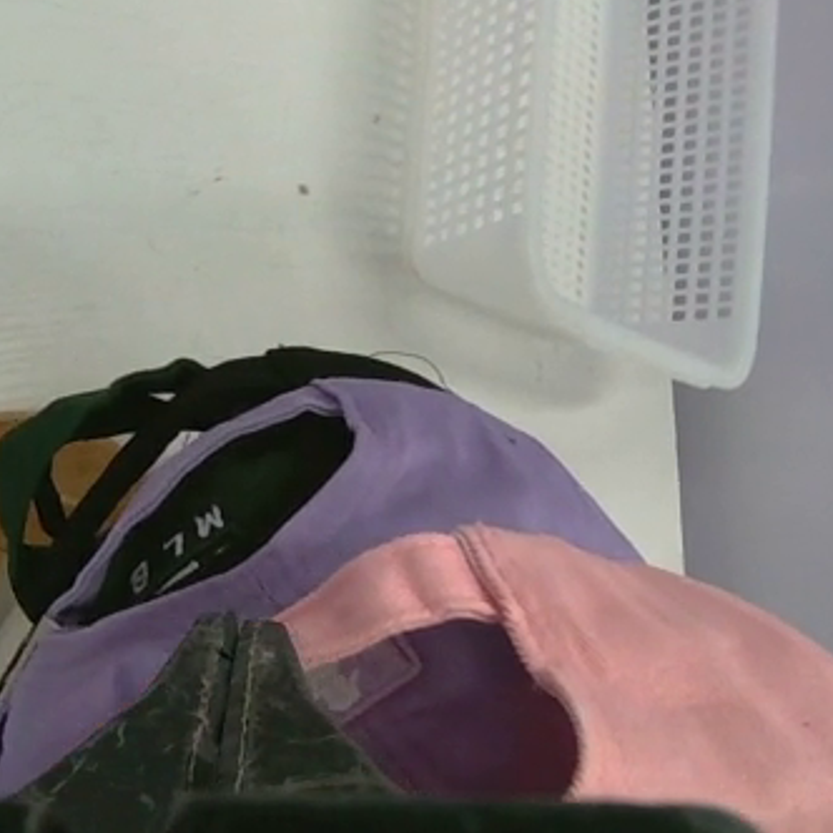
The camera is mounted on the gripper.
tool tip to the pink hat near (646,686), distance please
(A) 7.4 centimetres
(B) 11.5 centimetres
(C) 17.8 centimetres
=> A
